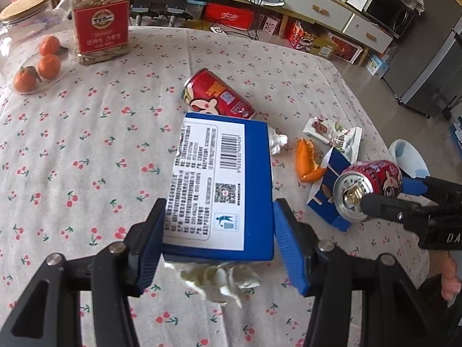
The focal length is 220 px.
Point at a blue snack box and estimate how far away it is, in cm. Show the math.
Pixel: (218, 211)
Endpoints: (170, 186), (272, 188)
Apparent size = √((272 − 170)² + (188 − 186)²) = 102 px
Physical size ≈ 5.4 cm
Distance = focal length × physical size ÷ apparent size = 220 × 5.4 ÷ 102 = 11.6 cm
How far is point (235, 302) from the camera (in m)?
0.170
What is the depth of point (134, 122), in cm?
25.3
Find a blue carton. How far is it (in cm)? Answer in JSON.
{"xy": [335, 162], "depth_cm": 27.7}
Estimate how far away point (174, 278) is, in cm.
17.1
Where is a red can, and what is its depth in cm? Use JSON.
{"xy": [206, 93], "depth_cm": 24.8}
